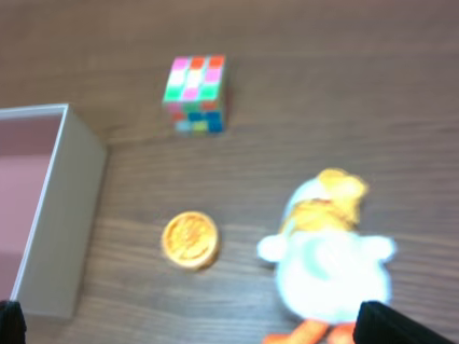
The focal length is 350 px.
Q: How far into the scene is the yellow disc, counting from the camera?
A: Estimated at 32.6 cm.
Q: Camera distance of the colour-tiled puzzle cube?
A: Roughly 35.3 cm from the viewpoint.
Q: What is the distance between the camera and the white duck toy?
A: Maybe 22.7 cm.
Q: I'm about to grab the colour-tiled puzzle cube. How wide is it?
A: Maybe 6.1 cm.
